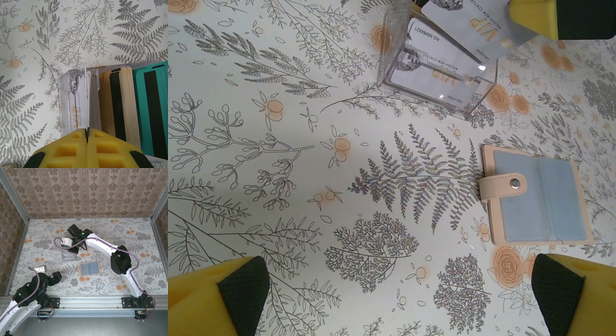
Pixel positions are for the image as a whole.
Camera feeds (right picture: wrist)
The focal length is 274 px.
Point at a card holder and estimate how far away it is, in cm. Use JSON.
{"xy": [535, 203], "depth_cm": 28.7}
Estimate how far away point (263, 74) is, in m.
0.209
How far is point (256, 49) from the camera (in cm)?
21.2
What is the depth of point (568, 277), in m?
0.075
